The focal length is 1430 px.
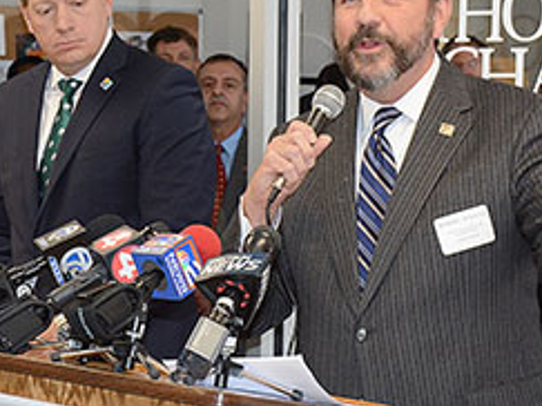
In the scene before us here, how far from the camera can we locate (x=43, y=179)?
3261mm

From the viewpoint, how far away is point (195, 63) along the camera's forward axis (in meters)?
3.74

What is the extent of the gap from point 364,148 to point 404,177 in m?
0.15

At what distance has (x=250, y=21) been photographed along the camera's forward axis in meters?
3.61

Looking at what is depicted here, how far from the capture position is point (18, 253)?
10.7 ft

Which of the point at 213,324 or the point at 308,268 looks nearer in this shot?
the point at 213,324

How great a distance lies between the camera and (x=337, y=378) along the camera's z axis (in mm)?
2514

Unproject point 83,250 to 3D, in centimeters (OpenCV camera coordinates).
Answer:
(-28, 7, 216)

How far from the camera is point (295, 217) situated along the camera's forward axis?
263 centimetres

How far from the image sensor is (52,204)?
3.20 metres

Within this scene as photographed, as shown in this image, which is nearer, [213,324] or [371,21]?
[213,324]

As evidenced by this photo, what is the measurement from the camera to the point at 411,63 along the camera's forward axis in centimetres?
254

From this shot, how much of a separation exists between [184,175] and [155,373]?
1.20 m

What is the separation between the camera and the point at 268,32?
3592 mm

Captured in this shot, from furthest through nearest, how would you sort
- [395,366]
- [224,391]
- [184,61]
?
[184,61] → [395,366] → [224,391]

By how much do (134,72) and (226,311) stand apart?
1.38 m

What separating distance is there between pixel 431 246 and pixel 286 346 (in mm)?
1269

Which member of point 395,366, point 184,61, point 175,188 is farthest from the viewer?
point 184,61

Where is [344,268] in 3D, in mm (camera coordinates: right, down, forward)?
(128, 115, 2516)

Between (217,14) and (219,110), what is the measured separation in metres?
0.24

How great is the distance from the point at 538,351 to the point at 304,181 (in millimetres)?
513

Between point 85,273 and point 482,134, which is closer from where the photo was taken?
point 85,273

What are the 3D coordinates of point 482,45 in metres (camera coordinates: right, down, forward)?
(0.47, -0.35, 3.28)
